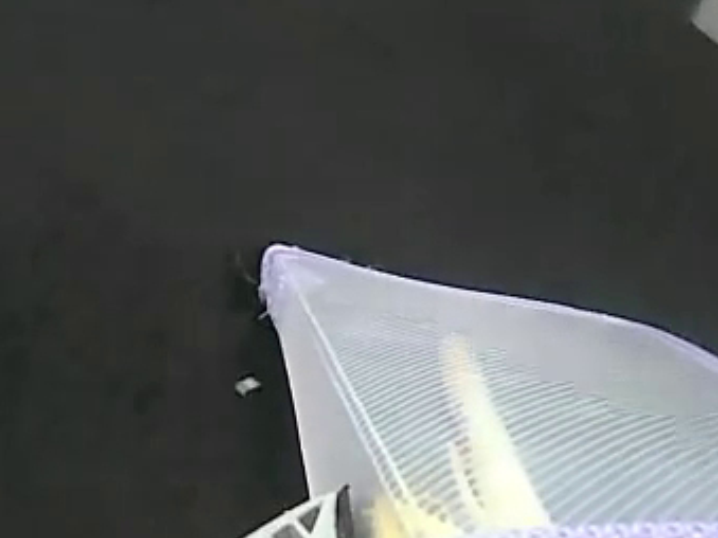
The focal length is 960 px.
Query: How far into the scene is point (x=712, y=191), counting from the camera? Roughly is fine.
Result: Roughly 35 centimeters.
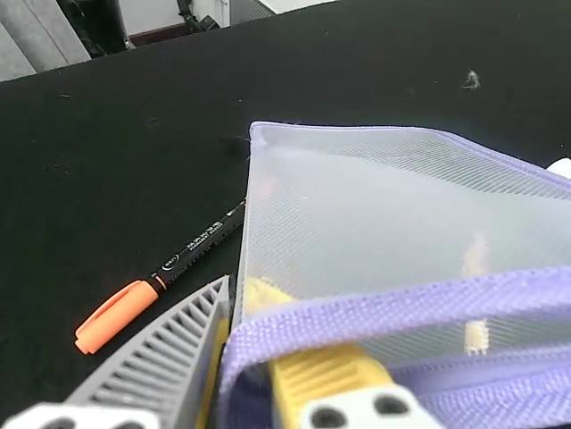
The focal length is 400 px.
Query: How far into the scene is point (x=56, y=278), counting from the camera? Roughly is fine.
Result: Roughly 22 centimeters.
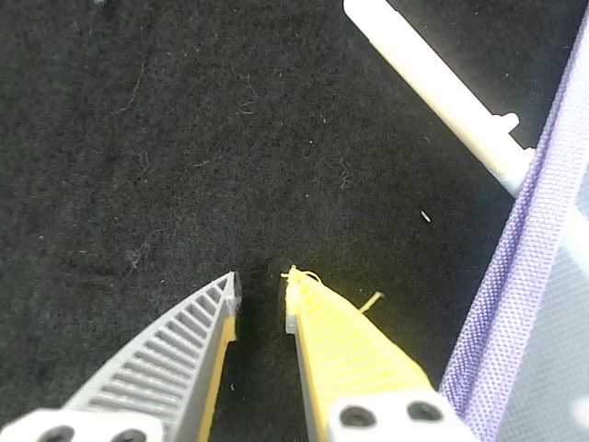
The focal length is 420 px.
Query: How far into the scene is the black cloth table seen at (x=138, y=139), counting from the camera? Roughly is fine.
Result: Roughly 13 centimeters.
